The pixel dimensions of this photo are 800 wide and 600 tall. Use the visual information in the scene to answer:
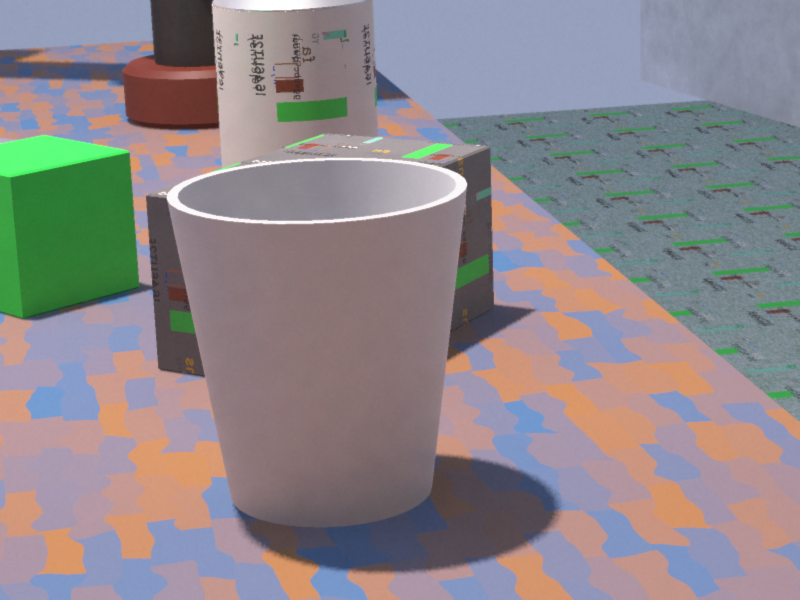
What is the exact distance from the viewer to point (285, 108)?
35.14 inches

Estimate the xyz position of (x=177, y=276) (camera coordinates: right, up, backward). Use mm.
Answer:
(-80, 8, -712)

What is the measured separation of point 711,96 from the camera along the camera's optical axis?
5.526m

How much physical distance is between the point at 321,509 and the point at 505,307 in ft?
0.770

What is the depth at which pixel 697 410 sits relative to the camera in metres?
0.663

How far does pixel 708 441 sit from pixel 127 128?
0.640 m

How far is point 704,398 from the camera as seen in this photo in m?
0.675

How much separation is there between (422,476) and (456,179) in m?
0.088

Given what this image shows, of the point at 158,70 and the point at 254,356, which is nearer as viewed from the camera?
the point at 254,356

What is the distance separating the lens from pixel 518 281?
2.719 feet

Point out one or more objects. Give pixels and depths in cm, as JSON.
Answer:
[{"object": "cube", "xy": [64, 225], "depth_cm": 80.6}]

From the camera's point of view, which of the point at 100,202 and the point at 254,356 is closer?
the point at 254,356

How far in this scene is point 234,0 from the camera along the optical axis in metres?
0.893

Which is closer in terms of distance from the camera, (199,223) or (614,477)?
(199,223)

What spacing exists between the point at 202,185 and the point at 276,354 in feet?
0.232

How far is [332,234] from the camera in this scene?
0.539m

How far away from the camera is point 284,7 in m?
0.881

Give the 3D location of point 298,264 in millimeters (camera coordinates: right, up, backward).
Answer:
(-28, 10, -543)
